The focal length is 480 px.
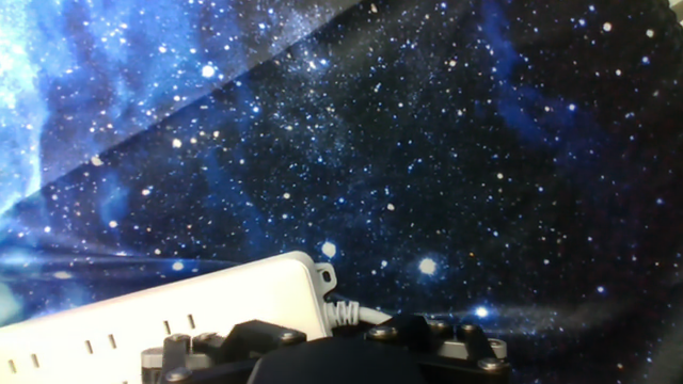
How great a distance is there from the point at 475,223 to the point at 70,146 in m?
0.223

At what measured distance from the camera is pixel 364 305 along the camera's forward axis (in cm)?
26.3

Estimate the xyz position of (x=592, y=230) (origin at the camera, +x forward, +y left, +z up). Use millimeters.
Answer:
(254, -130, -23)

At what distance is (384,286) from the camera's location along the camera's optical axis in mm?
262

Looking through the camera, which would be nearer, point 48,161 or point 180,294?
point 180,294

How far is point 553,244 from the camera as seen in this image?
25.6 centimetres

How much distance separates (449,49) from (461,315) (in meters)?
0.141

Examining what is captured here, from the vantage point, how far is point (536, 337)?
0.846ft

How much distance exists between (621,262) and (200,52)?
9.79 inches

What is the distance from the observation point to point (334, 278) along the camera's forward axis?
25.9 cm

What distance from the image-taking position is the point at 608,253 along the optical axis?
0.254m

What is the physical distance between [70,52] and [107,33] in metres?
0.023

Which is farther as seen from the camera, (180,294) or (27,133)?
(27,133)

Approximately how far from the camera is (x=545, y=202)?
0.255m

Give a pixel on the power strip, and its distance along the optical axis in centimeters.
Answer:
(160, 319), 23.9 centimeters

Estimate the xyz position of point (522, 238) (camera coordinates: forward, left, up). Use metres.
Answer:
(0.256, -0.094, -0.027)

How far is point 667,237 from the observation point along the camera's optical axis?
25.2 centimetres
